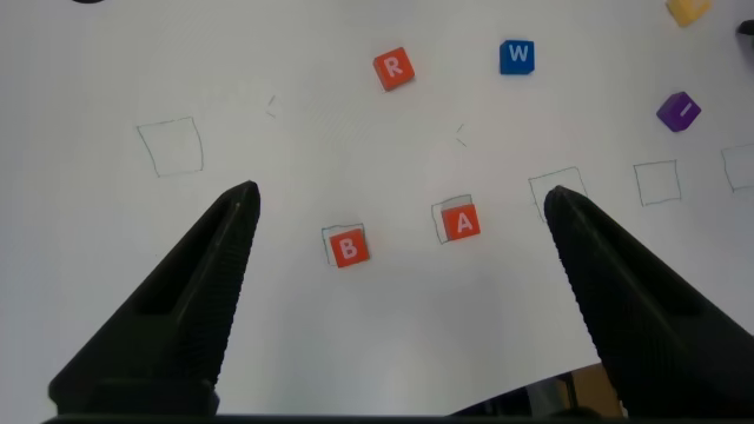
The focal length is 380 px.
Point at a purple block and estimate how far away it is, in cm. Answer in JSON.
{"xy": [679, 111], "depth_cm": 39.8}
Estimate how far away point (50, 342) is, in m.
0.333
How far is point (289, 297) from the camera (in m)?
0.359
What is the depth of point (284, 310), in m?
0.359
